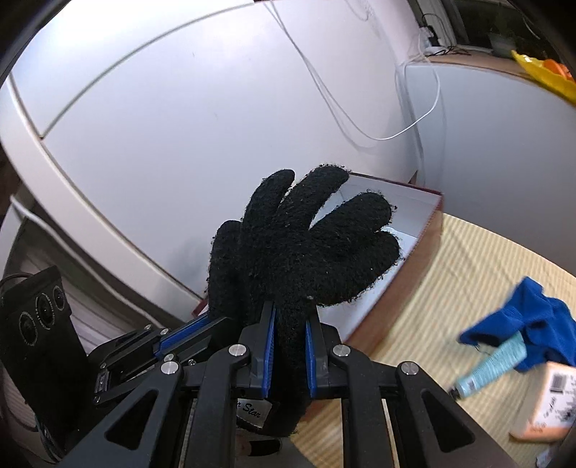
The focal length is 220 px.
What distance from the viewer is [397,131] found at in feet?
1.387

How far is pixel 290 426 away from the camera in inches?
4.48

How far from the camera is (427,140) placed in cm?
45.4

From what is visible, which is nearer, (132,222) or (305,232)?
(305,232)

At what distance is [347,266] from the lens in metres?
0.113

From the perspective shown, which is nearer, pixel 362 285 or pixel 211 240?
pixel 362 285

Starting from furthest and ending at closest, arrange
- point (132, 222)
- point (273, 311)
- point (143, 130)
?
point (132, 222)
point (143, 130)
point (273, 311)

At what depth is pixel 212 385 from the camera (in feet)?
0.192

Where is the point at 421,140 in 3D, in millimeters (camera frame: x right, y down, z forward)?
(357, -295, 469)

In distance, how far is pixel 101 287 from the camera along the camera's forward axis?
0.790ft

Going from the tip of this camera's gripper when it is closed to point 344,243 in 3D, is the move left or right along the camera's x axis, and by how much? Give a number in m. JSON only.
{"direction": "right", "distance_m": 0.029}

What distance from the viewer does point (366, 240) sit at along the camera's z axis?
0.124 m

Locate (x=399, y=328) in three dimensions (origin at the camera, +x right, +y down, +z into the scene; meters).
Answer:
(0.135, 0.097, 0.238)

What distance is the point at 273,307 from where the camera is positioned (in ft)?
0.373

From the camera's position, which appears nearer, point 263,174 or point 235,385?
point 235,385

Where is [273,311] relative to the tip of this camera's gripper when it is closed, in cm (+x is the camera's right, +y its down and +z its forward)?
(-0.9, -0.5, -1.9)

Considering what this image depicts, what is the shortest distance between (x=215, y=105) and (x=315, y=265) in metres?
0.217

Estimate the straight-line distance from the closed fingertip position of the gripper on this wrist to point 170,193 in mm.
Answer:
185

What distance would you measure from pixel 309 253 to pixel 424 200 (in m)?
0.212

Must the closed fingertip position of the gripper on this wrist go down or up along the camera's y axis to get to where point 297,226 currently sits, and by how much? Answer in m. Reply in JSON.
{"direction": "up", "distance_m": 0.049}

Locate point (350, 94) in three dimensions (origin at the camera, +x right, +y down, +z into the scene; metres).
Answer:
(0.106, -0.268, 0.305)

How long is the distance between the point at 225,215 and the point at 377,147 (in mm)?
338

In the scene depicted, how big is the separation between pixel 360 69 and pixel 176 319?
513 mm

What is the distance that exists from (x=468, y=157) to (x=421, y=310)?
44.2 centimetres

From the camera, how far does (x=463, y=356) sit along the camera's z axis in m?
0.173

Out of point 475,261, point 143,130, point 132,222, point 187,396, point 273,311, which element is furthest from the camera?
point 475,261

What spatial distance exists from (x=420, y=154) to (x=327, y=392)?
65.0cm
